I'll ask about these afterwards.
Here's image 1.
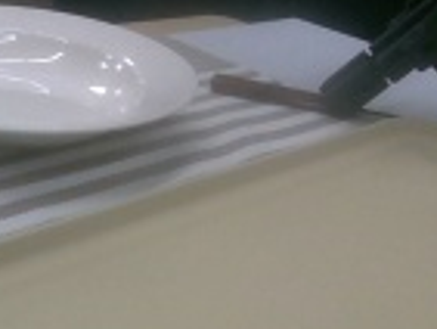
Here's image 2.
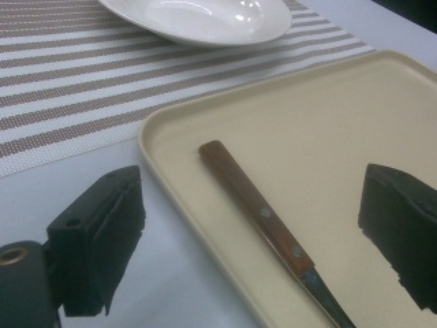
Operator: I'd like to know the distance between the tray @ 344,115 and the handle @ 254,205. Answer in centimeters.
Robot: About 15.6 cm
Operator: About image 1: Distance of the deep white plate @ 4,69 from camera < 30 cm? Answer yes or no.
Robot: No
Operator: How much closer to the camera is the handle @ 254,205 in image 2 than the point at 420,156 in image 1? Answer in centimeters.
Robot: 27.8 cm
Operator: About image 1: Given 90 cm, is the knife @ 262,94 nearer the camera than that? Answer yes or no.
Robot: Yes
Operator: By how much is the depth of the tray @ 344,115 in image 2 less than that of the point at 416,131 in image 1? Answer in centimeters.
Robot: 20.3 cm
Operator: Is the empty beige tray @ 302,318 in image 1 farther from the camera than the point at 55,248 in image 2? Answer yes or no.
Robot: Yes
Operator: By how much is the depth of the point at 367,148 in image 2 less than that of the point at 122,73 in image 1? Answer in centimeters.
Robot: 18.8 cm
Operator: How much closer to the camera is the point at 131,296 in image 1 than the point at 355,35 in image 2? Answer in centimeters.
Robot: 17.4 cm
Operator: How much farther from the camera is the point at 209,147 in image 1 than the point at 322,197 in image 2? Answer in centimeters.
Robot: 20.4 cm
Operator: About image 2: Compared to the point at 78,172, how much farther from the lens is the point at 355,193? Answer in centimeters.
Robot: About 3.1 cm
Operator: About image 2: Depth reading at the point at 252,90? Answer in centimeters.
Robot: About 25.6 cm
